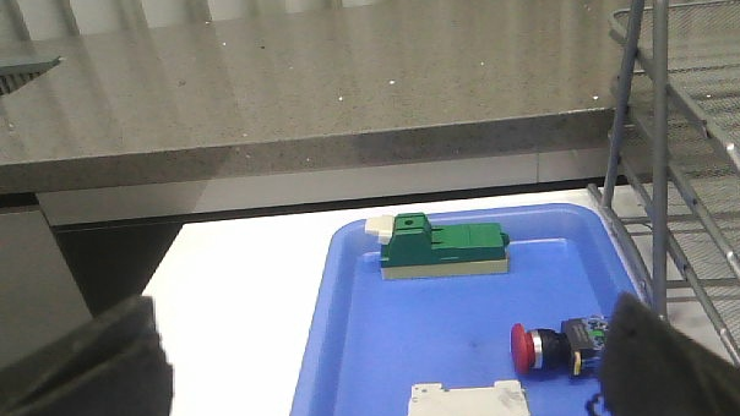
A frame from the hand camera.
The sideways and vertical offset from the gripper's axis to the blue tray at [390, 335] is 3 millimeters right and 200 millimeters down.
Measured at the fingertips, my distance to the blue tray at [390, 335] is 389 millimeters.
